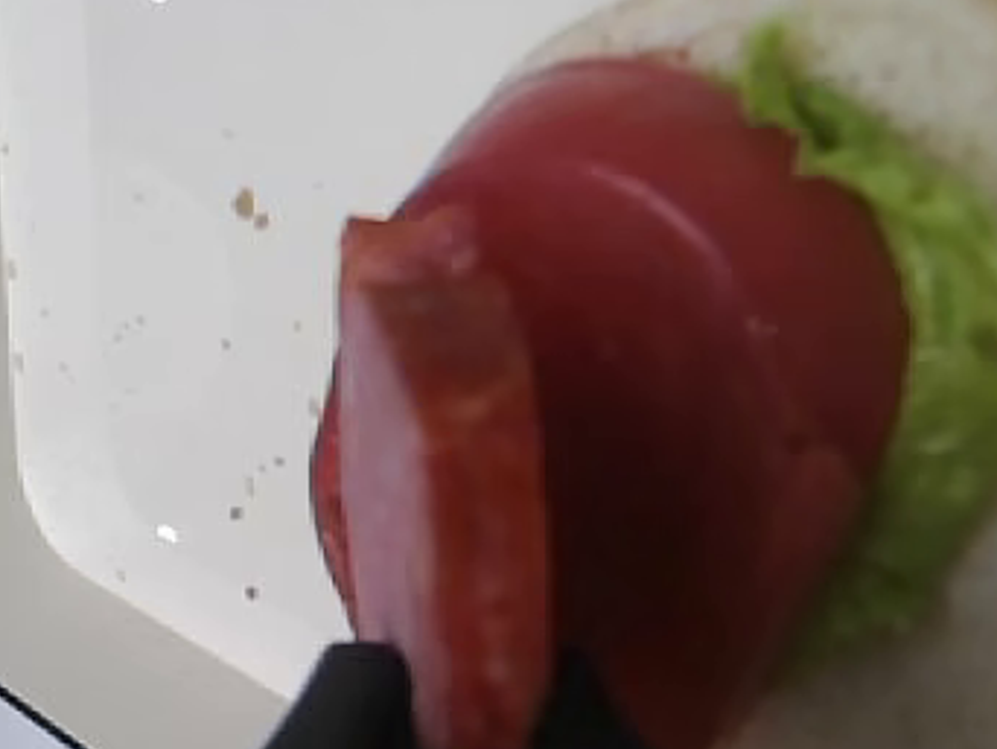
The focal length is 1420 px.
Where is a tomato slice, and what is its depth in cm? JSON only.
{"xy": [706, 304], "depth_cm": 12.3}
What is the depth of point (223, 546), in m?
0.235
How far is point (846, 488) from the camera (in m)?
0.121
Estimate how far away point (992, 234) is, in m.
0.114
